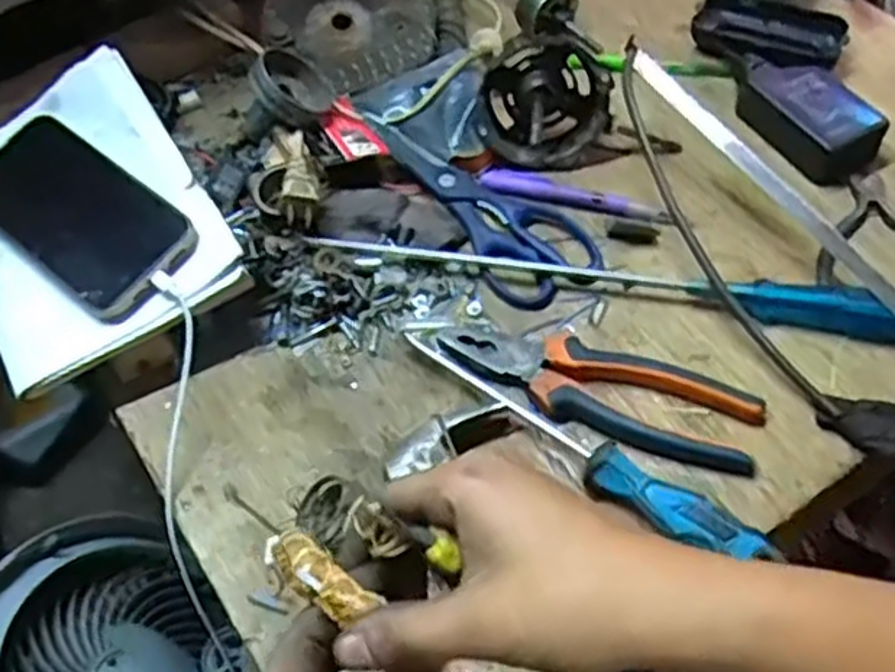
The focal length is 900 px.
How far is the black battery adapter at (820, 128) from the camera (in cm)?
62.7
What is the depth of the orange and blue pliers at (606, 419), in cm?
52.5
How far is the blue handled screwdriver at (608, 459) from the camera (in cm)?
49.7
